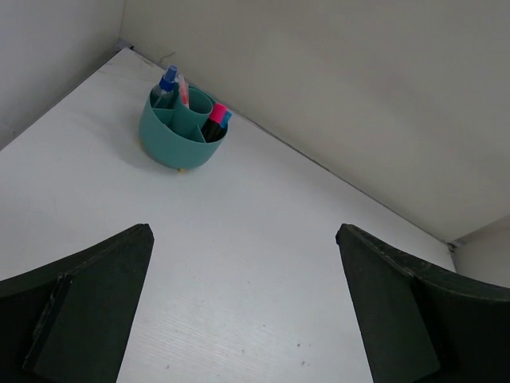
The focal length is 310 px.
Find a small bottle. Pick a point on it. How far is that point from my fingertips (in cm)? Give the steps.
Where the fingertips would meet: pixel (244, 230), depth: about 14.9 cm
Small bottle: pixel (162, 93), depth: about 51.2 cm
Forward = object depth - fingertip depth = 51.2 - 14.9 = 36.3 cm
Right of the fingertips: about -15.1 cm
Down from the fingertips: about -18.5 cm
Distance = sqrt(forward^2 + right^2 + down^2) = sqrt(36.3^2 + (-15.1)^2 + (-18.5)^2) = 43.5 cm
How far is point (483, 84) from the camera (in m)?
0.659
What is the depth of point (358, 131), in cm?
79.5
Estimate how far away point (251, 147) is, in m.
0.745
